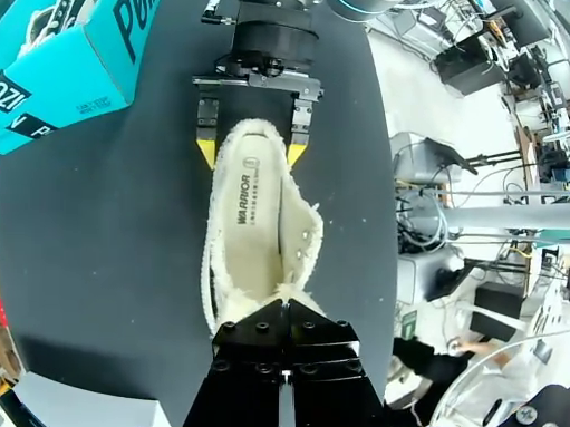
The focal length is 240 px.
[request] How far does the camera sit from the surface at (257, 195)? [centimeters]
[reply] 24.7 centimeters
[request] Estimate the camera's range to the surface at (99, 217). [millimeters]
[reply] 214 millimeters
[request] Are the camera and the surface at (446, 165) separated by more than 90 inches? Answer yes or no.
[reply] No
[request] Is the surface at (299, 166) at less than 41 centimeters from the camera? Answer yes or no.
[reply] Yes
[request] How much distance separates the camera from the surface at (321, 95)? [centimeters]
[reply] 23.1 centimeters
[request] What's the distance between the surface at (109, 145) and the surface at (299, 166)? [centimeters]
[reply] 24.2 centimeters
